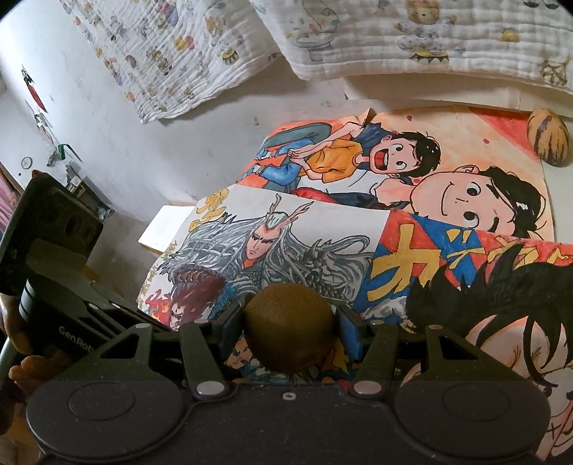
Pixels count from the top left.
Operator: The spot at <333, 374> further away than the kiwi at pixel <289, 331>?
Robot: Yes
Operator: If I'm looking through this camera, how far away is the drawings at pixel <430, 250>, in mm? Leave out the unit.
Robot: 176
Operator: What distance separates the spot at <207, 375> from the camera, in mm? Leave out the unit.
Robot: 61
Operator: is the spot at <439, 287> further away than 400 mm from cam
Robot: No
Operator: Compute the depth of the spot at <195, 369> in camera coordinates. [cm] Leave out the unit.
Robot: 6.4
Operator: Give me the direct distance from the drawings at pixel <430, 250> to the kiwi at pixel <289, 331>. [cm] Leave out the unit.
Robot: 11.8
